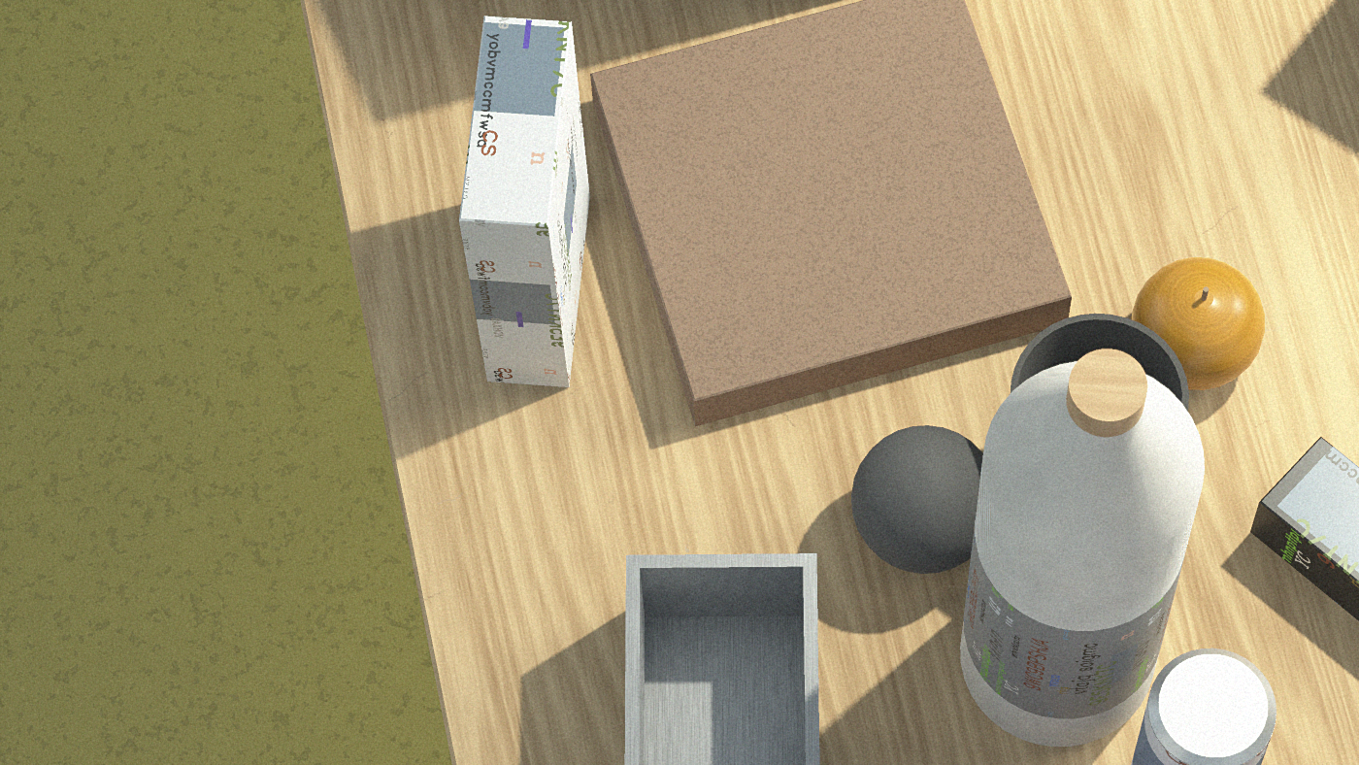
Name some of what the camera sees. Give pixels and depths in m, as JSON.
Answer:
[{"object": "box", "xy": [525, 200], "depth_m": 1.706}, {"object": "ball", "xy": [918, 498], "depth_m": 1.769}]

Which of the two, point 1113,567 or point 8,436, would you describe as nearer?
point 1113,567

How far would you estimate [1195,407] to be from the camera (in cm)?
185.2

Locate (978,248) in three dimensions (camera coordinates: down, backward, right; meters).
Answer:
(-0.062, -1.851, 0.139)

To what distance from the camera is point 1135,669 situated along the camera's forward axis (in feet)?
5.644

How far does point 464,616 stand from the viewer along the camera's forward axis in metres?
1.821

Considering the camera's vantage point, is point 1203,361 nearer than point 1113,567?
No

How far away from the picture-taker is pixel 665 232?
185.9 cm

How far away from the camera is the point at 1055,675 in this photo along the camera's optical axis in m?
1.701

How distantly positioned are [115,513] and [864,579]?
1.042m

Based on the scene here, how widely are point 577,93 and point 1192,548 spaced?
34.9cm

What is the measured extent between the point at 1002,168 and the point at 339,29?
0.332 metres

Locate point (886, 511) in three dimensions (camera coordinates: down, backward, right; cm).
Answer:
(5.7, -177.4, 9.2)

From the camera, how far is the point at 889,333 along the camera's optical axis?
1.836 m

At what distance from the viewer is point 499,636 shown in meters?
1.817

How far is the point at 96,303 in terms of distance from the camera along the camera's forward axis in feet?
9.232

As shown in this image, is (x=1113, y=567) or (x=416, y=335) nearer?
(x=1113, y=567)

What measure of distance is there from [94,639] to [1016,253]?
105.4cm
